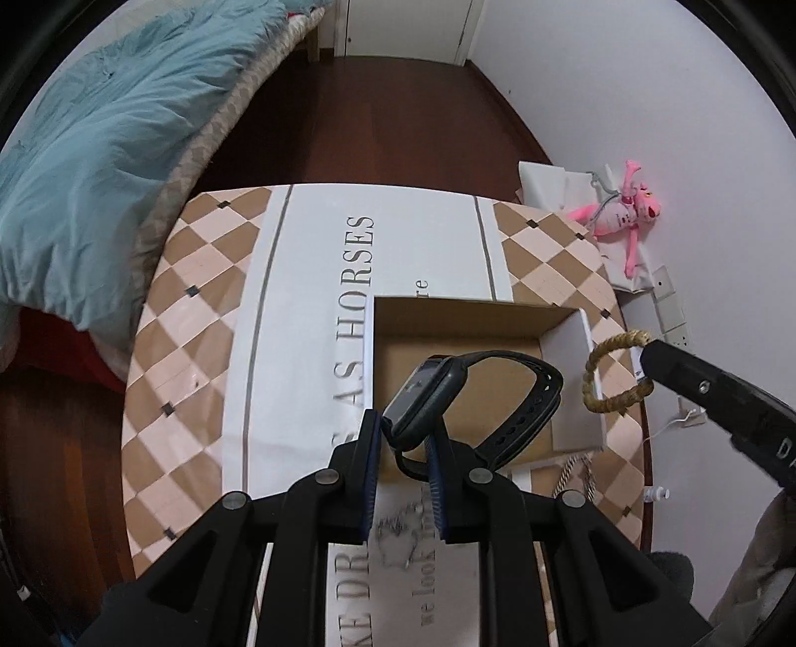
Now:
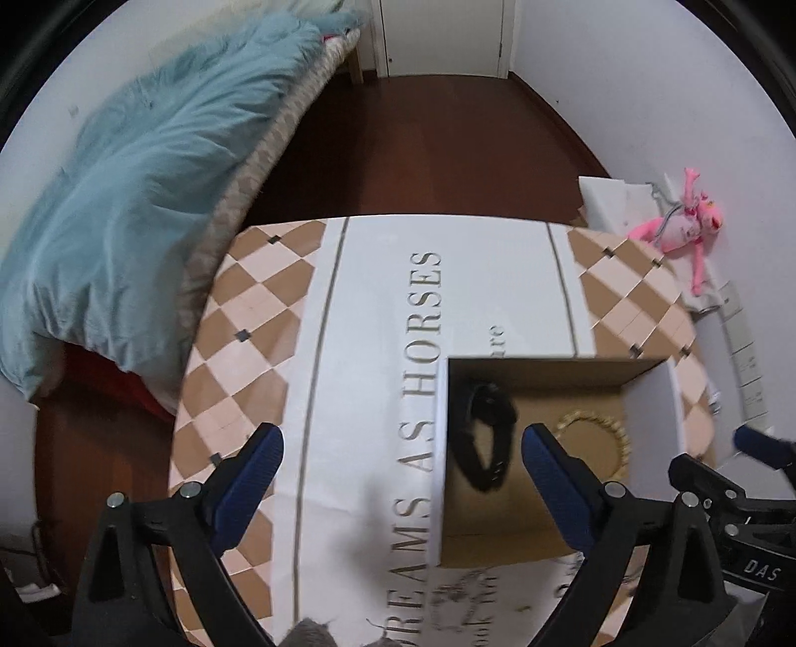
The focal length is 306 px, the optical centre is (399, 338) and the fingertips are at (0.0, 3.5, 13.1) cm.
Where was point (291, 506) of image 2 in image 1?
[238, 447]
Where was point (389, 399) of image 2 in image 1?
[325, 343]
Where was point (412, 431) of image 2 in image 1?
[345, 370]
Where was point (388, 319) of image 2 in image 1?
[324, 273]
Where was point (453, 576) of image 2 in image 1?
[392, 508]
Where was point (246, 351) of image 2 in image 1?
[195, 304]
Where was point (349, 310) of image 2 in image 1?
[290, 265]
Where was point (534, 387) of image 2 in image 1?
[458, 334]
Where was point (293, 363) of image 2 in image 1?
[238, 313]
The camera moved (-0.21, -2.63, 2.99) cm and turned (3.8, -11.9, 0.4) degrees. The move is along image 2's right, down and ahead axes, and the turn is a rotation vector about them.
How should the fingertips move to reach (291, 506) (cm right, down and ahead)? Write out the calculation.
Match in image 1: (238, 447)
Lens distortion: too large to triangulate
Estimated depth ≈ 20.3 cm
Right of the camera ≈ -8.5 cm
Down from the camera ≈ 13.2 cm
From the fingertips = (right, down, depth) - fingertips = (-8.5, 13.2, 20.3) - (0.0, 3.5, 13.1) = (-8.5, 9.7, 7.2) cm
Between the fingers? no
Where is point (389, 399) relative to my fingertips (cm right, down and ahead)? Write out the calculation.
Match in image 1: (325, 343)
Lens distortion: small
Without the rotation = (325, 343) rotated by (-3.8, 11.9, -0.4) degrees = (390, 363)
Parallax in y = 363 - 399 = -36 px
Pixels from centre = 363 - 338 = 25 px
Depth = (focal length * move down - pixels from centre * move ahead) / parallax = (306 * (-2.63) - 25 * 2.99) / (-36) = (-804.78 - 74.75) / (-36) = -879.53 / (-36) = 24.4 cm
Right of the camera = (x - centre x) * depth / focal length = (389 - 399) * 24.4 / 306 = -0.8 cm
Down from the camera = (y - centre y) * depth / focal length = (399 - 338) * 24.4 / 306 = 4.9 cm
From the fingertips = (right, down, depth) - fingertips = (-0.8, 4.9, 24.4) - (0.0, 3.5, 13.1) = (-0.8, 1.4, 11.3) cm
Between the fingers? no
